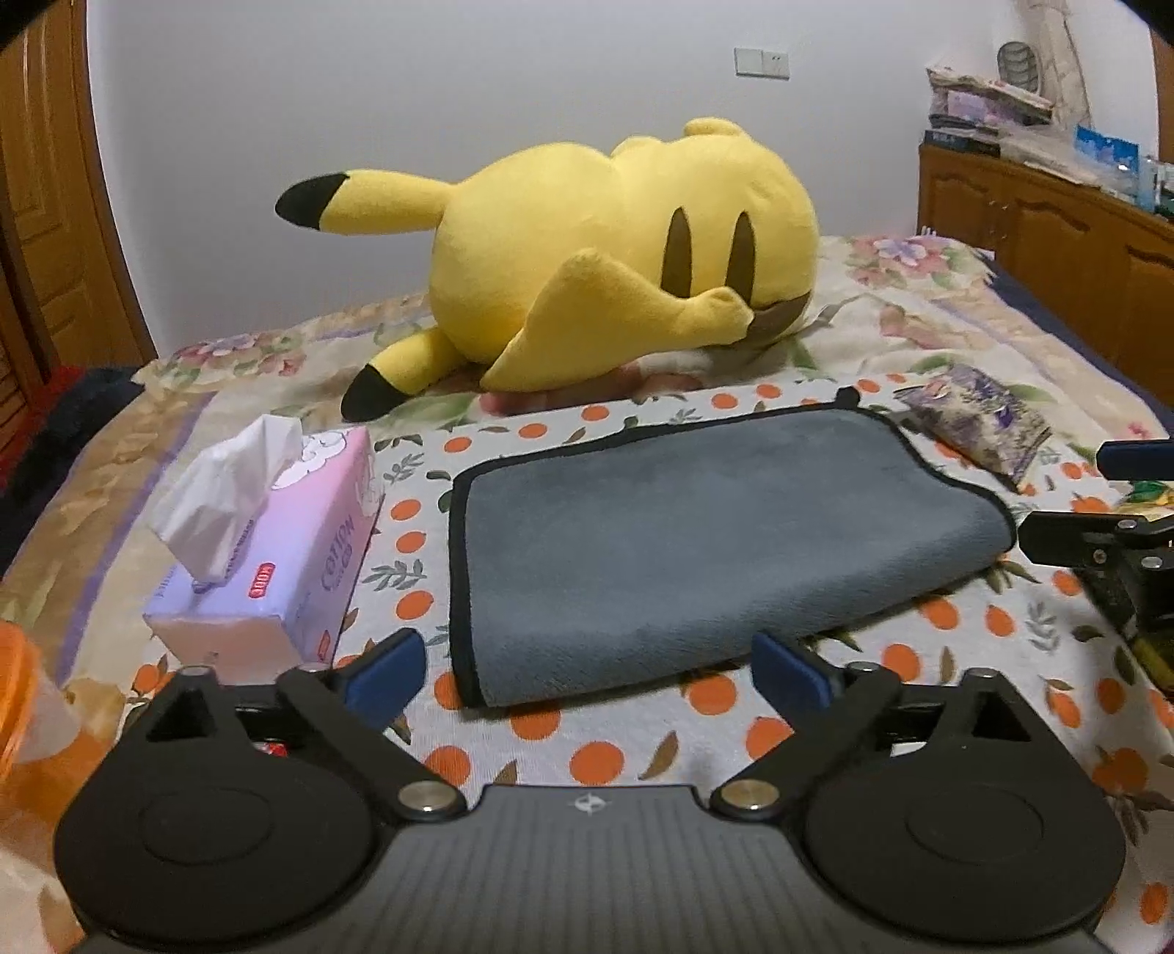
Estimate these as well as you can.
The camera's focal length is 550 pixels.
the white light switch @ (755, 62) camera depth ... 109.5 cm
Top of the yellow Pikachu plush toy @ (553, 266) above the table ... 20.1 cm
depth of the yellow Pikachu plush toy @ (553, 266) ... 40.7 cm
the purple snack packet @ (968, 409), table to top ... 3.7 cm
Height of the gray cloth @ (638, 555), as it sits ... 2.7 cm
